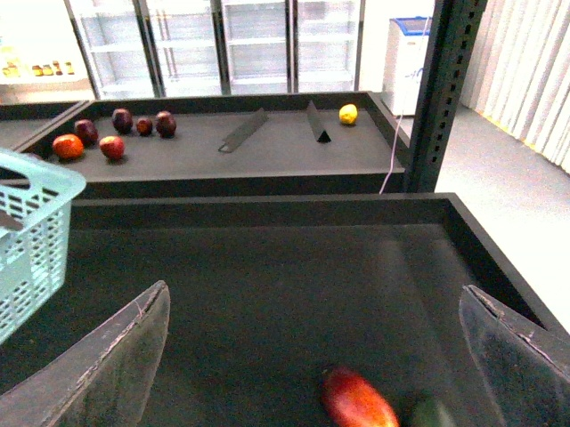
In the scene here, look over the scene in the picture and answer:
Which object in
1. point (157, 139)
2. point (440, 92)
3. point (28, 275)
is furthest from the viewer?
point (157, 139)

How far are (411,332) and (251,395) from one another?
269 mm

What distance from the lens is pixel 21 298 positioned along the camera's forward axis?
44.9cm

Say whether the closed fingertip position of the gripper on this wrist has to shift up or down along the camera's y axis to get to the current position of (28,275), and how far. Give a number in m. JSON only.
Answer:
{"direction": "down", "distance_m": 0.050}

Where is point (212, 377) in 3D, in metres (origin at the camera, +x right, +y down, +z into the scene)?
(-0.104, 0.229, 0.505)

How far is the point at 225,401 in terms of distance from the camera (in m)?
0.474

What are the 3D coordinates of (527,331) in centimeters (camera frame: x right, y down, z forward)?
(5.4, 2.5, 7.8)

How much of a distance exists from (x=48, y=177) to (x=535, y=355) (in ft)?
1.853

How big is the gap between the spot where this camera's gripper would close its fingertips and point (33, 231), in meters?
0.452

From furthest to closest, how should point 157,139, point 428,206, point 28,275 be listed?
point 157,139, point 428,206, point 28,275

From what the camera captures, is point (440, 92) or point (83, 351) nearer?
point (83, 351)

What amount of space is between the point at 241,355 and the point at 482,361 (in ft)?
1.611

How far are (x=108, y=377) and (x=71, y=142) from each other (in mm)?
1305

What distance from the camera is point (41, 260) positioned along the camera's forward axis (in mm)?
457

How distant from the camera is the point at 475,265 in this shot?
66.8 cm

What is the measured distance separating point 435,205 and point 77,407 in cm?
82.5

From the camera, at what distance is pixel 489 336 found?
8.7 cm

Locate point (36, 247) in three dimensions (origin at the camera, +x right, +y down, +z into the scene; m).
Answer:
(-0.311, 0.037, 0.438)

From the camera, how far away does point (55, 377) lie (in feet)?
0.212

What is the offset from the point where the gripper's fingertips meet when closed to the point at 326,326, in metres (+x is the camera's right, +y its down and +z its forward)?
(0.059, 0.155, 0.480)

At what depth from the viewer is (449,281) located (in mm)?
665

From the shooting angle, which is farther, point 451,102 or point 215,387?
point 451,102

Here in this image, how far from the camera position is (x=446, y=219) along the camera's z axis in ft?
2.575

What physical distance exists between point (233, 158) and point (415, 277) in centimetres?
68.4

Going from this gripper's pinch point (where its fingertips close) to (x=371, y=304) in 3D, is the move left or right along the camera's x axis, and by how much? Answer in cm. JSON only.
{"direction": "right", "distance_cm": 14.4}

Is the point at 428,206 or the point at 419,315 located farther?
the point at 428,206

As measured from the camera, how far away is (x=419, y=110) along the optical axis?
2.438 feet
